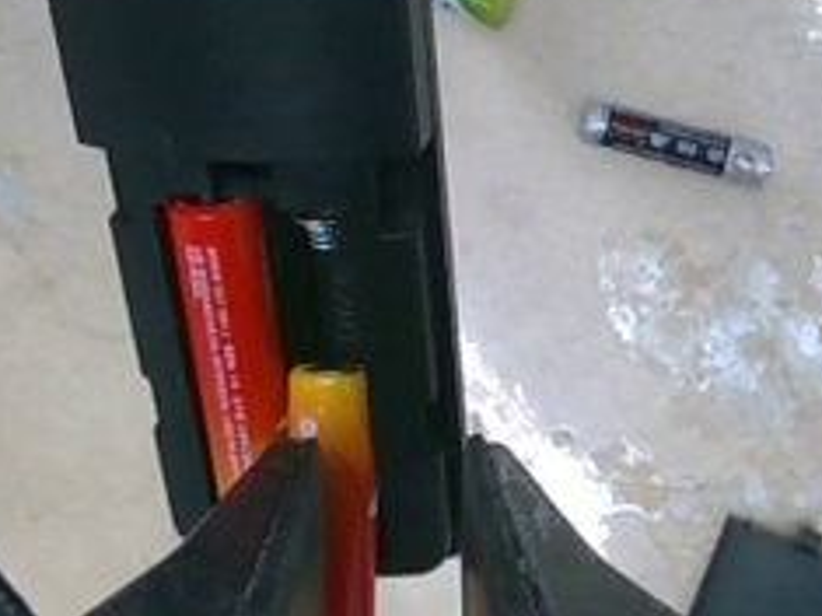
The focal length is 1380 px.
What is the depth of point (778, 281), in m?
0.321
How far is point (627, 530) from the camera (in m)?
0.340
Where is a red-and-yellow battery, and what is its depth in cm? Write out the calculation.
Position in the image: (222, 267)
Endpoints: (190, 351), (280, 337)
Size in pixels = √((280 - 190)² + (351 - 337)²) = 91 px
True size ≈ 1.0 cm
Distance from the camera = focal length × true size / size in pixels = 1380 × 1.0 / 91 = 15.2 cm
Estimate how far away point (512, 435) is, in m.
0.339
